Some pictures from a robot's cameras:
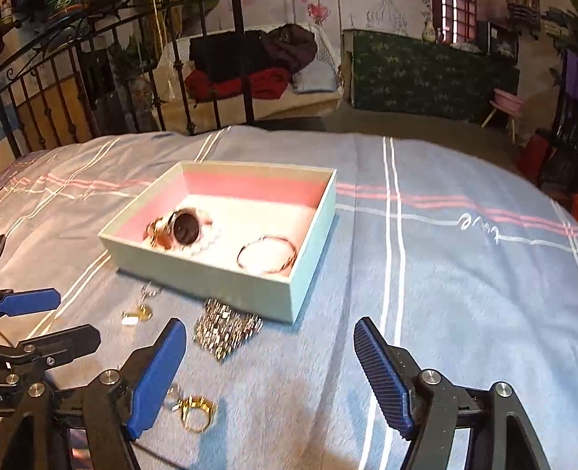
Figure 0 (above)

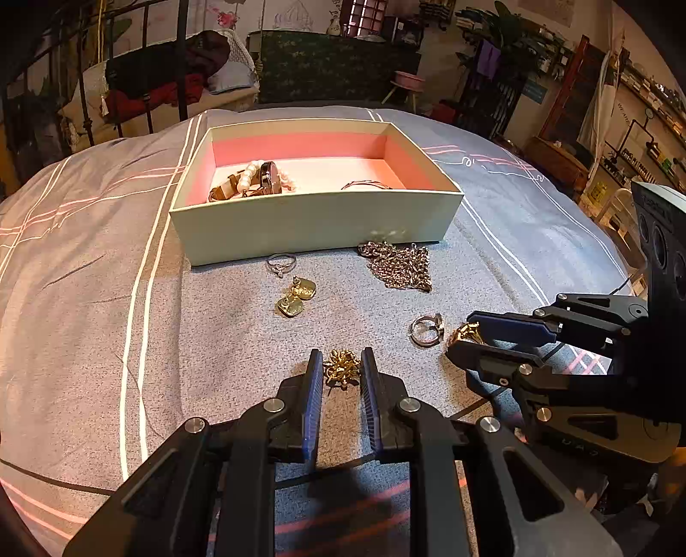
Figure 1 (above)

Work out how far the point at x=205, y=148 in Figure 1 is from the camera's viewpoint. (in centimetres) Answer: 19.5
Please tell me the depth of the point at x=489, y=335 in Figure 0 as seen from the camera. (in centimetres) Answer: 17.7
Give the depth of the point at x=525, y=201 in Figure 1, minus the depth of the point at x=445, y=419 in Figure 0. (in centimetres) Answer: 28.1
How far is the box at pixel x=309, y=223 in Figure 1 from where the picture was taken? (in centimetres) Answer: 16.3
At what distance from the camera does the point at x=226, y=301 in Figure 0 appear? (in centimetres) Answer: 21.2
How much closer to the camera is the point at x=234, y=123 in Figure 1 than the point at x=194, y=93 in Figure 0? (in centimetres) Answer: 102.8
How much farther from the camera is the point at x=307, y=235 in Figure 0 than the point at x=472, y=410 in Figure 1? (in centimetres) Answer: 8.0
